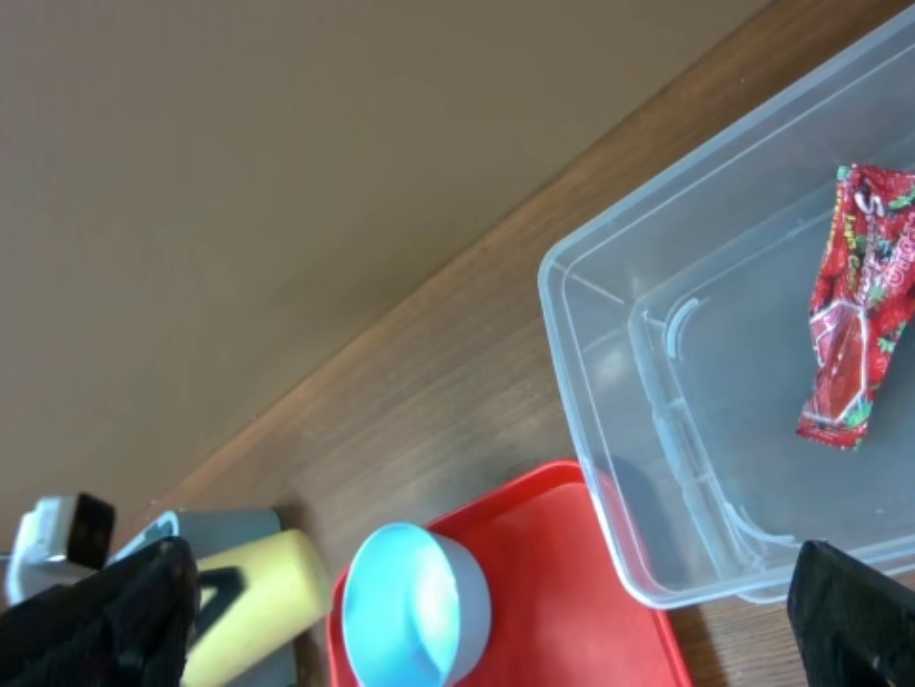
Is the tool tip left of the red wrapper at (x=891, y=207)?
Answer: yep
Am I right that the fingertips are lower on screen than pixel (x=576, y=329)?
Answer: yep
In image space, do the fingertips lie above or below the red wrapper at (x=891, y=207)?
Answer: below
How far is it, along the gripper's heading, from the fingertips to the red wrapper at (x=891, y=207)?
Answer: 8.6 in
